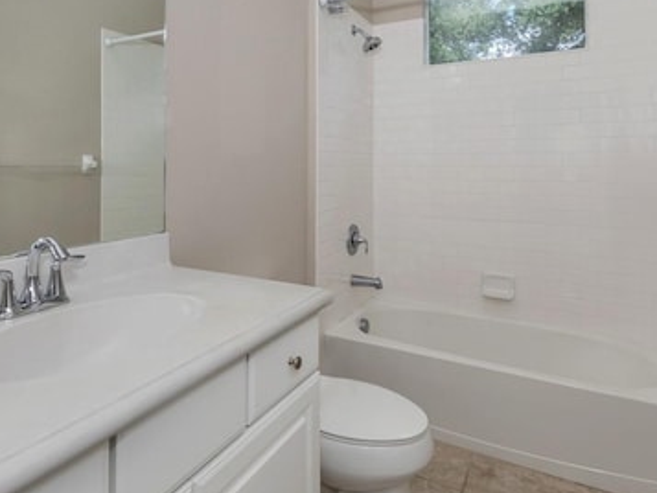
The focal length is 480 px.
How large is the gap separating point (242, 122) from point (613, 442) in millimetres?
1723

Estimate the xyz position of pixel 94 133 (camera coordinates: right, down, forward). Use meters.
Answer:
(-0.61, -0.29, 1.13)

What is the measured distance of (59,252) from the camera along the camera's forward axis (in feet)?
3.09

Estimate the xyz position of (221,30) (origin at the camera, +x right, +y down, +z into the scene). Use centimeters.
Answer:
(-36, -73, 148)

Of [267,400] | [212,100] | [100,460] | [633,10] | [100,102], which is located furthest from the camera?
[633,10]

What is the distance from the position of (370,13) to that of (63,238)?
2.23 meters

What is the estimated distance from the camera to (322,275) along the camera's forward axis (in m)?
2.21

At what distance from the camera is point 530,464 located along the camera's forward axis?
206 cm

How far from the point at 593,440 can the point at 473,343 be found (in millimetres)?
760

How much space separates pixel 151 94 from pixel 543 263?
2070 millimetres

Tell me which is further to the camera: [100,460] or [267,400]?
[267,400]

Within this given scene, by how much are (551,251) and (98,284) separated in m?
2.15

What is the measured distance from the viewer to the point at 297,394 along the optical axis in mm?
1071

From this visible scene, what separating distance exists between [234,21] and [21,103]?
2.74ft

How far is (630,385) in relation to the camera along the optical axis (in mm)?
2317

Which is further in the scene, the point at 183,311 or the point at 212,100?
the point at 212,100

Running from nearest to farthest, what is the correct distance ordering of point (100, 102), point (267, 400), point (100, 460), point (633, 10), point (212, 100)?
point (100, 460)
point (267, 400)
point (100, 102)
point (212, 100)
point (633, 10)

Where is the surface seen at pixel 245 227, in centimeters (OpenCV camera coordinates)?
(-31, -8, 168)

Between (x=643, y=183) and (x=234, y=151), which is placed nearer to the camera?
(x=234, y=151)

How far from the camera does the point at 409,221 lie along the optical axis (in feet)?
9.08

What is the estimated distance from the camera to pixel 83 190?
1.12 metres

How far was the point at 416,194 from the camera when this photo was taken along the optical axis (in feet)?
8.96

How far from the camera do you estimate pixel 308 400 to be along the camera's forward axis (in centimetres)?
112
